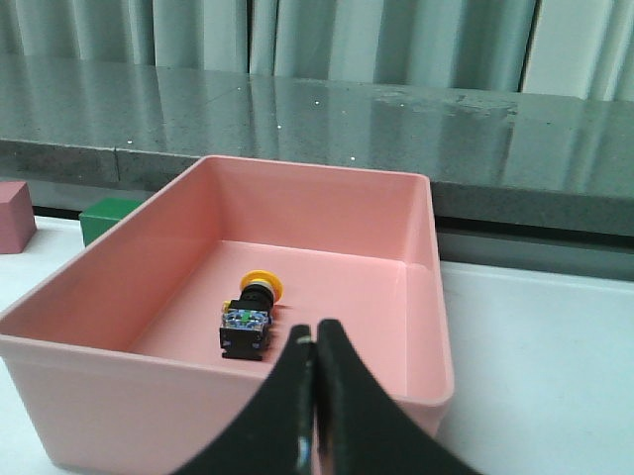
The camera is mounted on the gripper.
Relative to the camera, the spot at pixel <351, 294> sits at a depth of 47.4 centimeters.
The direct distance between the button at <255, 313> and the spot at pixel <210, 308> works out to 6.6 centimeters.
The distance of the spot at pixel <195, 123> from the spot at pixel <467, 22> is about 63.0 centimeters.
